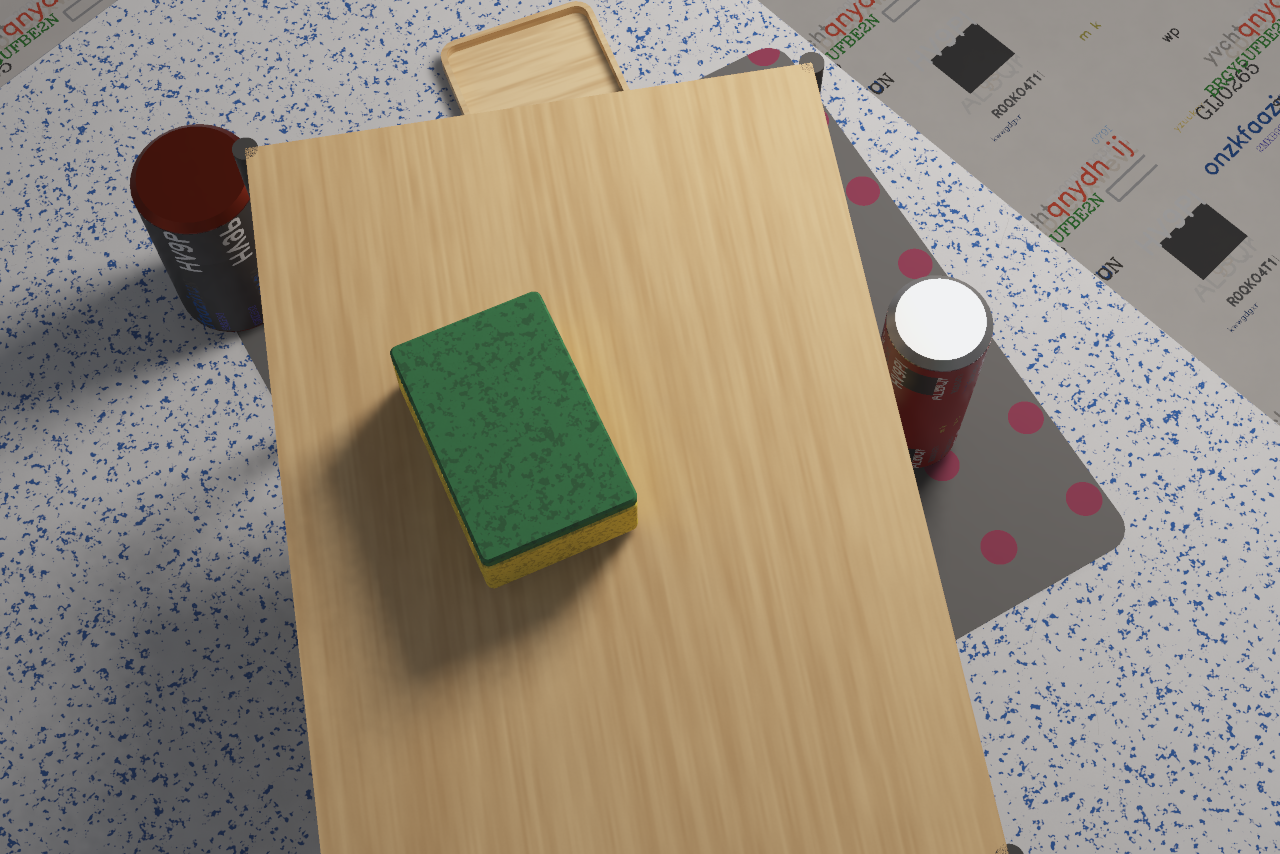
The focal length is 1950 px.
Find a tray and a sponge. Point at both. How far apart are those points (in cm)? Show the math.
Tray: at (532, 61), depth ≈ 118.1 cm
Sponge: at (515, 439), depth ≈ 74.6 cm
Offset across the image ≈ 22.7 cm
Depth offset = 118.1 − 74.6 = 43.5 cm
Distance = √(offset across the image² + depth offset²) = √(22.7² + 43.5²) = 49.1 cm
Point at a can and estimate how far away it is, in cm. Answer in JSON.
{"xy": [201, 224], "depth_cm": 100.3}
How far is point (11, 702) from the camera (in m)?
1.027
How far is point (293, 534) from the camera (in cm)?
76.6
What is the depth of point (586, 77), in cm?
117.6
